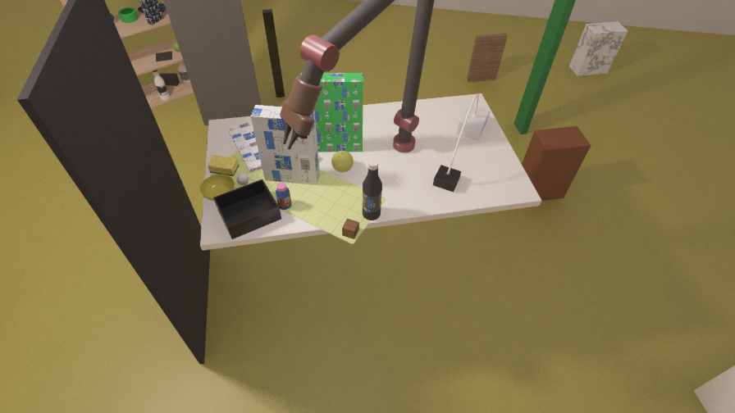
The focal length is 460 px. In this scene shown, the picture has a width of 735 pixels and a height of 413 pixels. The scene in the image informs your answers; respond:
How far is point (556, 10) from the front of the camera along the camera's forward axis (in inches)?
96.33

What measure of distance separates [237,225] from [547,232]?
1.780 metres

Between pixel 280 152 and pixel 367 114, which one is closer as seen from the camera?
pixel 280 152

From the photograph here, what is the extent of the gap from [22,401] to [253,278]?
104.6 centimetres

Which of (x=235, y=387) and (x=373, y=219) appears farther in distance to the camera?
(x=235, y=387)

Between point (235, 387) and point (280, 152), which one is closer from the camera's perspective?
point (280, 152)

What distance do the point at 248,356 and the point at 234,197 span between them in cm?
88.9

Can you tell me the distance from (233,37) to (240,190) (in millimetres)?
1496

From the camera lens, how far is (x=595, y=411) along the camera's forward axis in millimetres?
1900

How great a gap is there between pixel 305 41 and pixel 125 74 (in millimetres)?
789

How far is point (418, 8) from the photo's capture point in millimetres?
1314

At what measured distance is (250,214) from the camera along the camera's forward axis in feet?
4.841

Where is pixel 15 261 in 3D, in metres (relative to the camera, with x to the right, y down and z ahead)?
(-1.793, 0.282, 2.326)

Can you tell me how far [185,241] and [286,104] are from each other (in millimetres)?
1080

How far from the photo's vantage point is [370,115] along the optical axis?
181.7cm

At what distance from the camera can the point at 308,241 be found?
2.438m

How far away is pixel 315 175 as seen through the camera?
1.531 metres

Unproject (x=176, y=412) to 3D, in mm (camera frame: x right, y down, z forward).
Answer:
(-781, 845, 1871)

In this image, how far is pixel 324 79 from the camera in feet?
4.770

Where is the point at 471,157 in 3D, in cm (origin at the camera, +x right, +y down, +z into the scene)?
(37.9, -17.8, 166.8)

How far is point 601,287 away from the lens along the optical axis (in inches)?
89.98

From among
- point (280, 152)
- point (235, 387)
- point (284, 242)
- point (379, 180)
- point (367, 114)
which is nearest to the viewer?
point (379, 180)

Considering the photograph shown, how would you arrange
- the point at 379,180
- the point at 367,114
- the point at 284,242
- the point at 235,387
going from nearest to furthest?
the point at 379,180 < the point at 367,114 < the point at 235,387 < the point at 284,242
